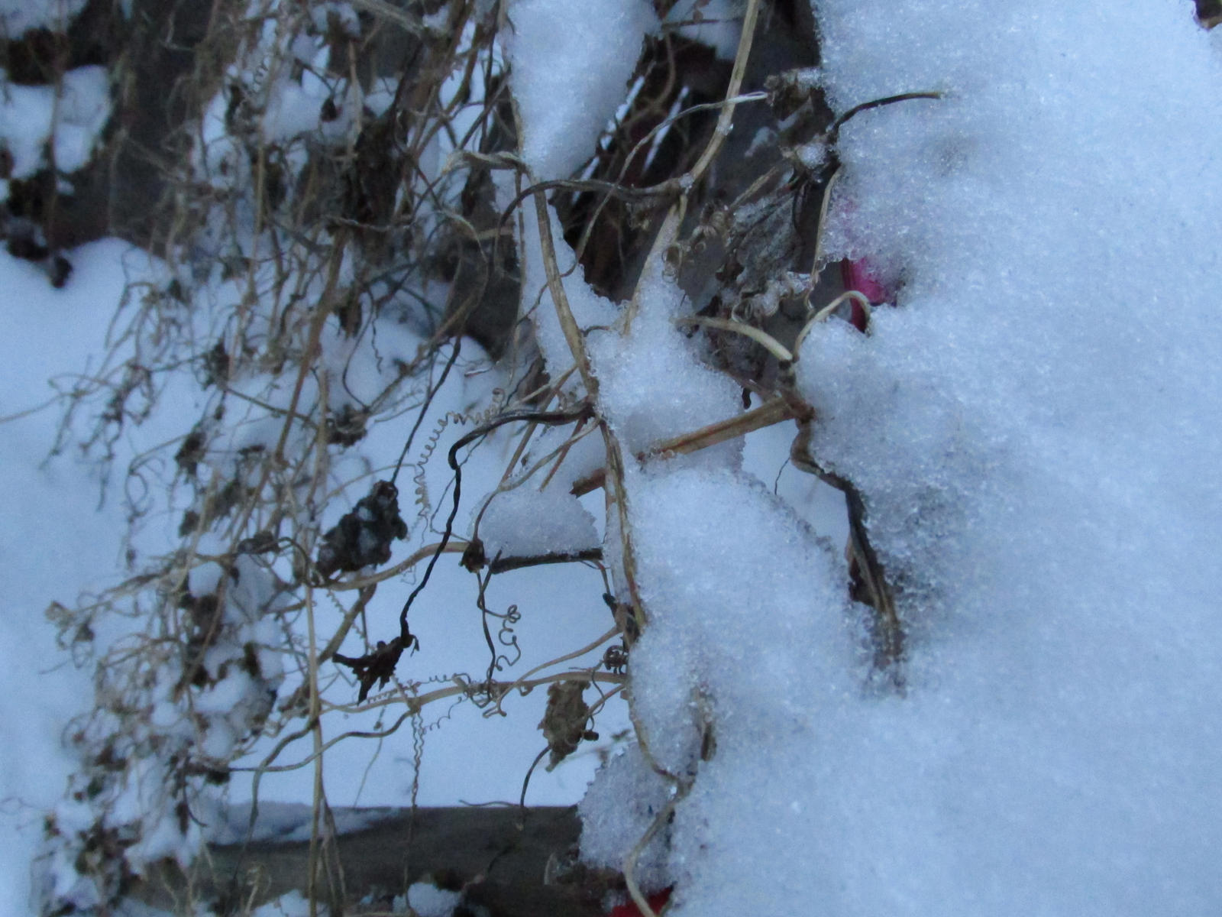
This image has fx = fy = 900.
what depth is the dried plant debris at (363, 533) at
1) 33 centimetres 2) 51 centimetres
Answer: 1
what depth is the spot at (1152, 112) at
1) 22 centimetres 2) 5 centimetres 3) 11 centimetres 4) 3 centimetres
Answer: 1
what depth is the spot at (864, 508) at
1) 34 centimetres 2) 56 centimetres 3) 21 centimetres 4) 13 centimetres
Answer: 3
